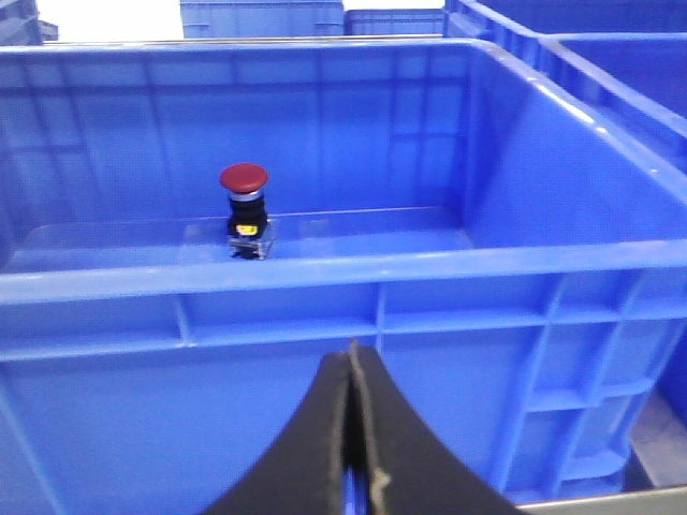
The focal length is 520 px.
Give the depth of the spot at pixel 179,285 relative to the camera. 0.164 meters or so.
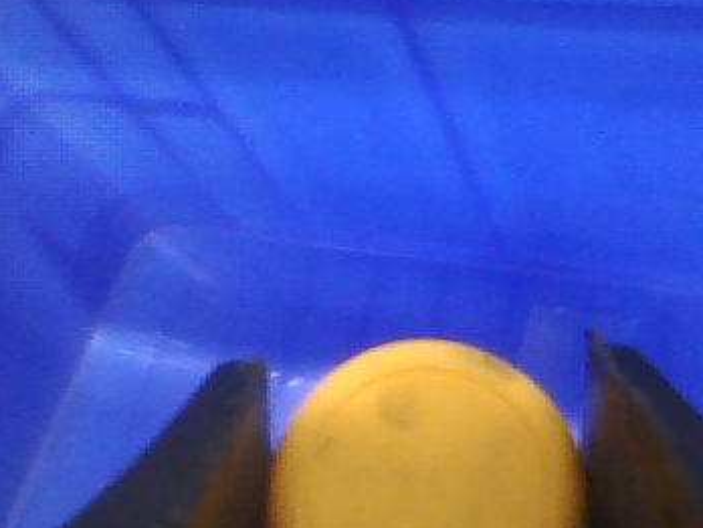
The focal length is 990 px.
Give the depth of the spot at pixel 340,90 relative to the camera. 0.224 meters or so.
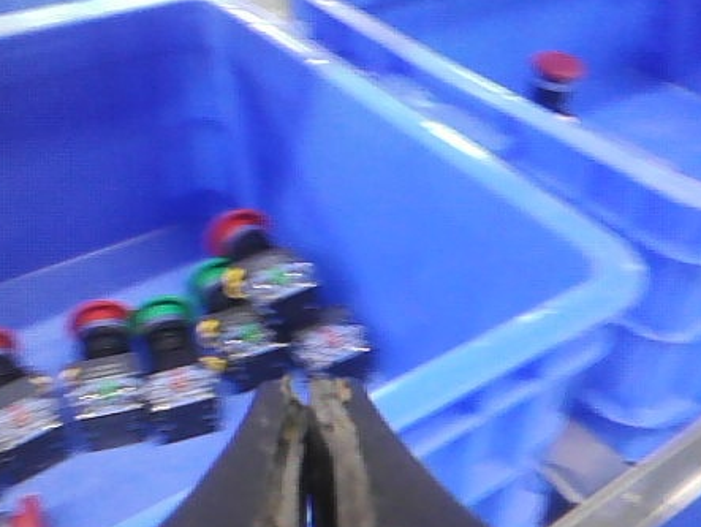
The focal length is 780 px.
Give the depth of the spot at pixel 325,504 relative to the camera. 0.100 meters or so.
